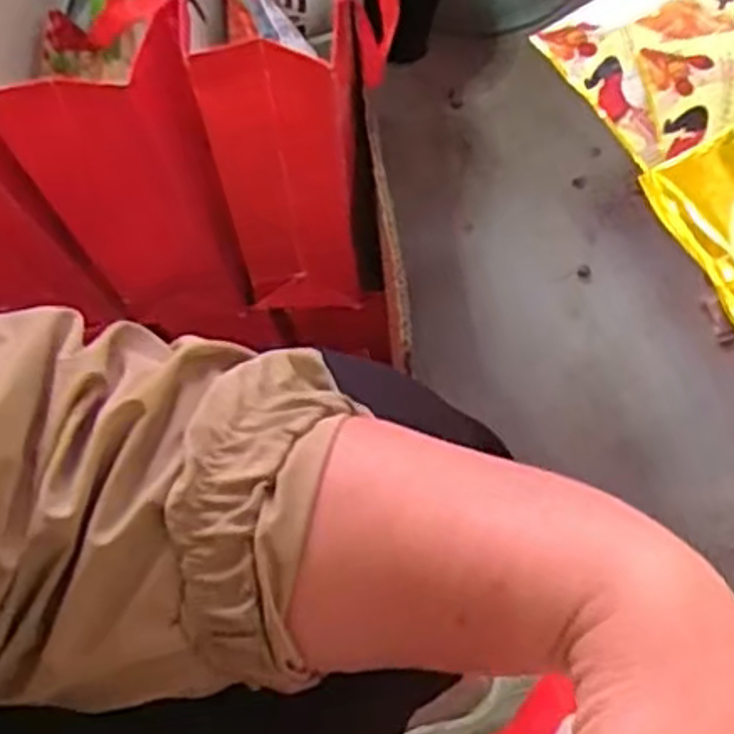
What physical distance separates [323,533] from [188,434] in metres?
0.058

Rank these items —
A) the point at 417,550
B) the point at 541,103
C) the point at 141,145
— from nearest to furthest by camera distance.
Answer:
1. the point at 417,550
2. the point at 141,145
3. the point at 541,103

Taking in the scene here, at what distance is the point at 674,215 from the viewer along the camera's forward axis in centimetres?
44.4

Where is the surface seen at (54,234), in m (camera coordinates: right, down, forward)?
(-0.188, -0.081, 0.600)

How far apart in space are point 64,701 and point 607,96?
0.361m

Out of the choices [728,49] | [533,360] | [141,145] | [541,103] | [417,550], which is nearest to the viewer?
[417,550]

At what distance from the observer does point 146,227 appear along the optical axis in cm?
60.7

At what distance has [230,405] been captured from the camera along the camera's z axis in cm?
32.3

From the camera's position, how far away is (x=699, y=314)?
3.074 ft

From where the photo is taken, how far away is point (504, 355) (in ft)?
3.213

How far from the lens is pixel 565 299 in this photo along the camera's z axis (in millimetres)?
979

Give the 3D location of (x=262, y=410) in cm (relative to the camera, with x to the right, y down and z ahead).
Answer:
(-3.4, 1.4, 32.1)

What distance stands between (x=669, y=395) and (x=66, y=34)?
62.3 cm

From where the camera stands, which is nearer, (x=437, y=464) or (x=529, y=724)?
(x=437, y=464)

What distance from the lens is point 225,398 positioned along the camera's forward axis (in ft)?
1.065

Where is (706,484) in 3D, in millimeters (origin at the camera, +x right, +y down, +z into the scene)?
(318, 110, 895)

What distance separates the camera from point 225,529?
297 millimetres

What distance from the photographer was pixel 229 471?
0.305 metres

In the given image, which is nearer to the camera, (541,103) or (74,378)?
(74,378)

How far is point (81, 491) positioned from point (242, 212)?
1.107 feet

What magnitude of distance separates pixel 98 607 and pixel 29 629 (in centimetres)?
4.2

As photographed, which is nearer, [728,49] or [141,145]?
[728,49]

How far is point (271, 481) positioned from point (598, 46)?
0.309 meters
